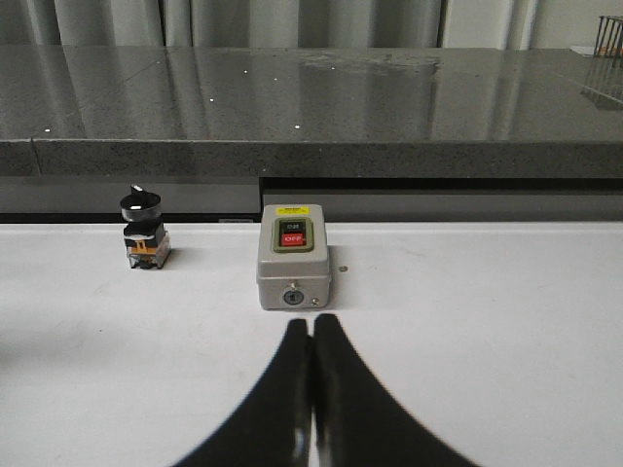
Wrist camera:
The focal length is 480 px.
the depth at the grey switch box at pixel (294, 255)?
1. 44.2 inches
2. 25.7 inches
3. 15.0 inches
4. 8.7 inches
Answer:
3
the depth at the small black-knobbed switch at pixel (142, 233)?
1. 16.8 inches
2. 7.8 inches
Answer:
1
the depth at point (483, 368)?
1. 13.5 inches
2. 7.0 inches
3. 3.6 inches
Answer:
1
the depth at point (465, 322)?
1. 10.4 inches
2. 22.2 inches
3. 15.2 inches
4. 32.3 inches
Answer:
3
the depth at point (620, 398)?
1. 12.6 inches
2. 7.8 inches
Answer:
1
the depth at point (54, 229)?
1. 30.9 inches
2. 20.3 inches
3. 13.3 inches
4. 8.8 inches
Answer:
2
